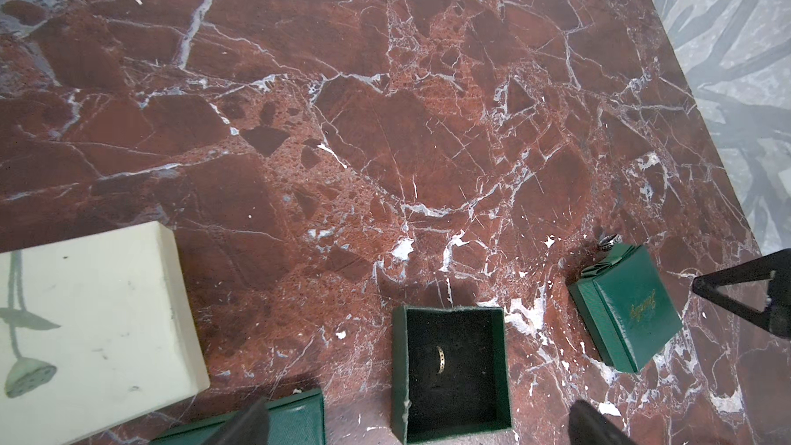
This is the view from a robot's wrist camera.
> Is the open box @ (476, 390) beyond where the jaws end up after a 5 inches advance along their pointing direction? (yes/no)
No.
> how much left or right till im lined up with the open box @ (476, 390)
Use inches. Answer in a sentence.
For the fingers to line up with the open box @ (476, 390), the hand should shift 1.6 inches to the right.
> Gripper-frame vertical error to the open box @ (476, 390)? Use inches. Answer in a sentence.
In the gripper's own frame, the vertical correction needed to align with the open box @ (476, 390) is 3.9 inches down.
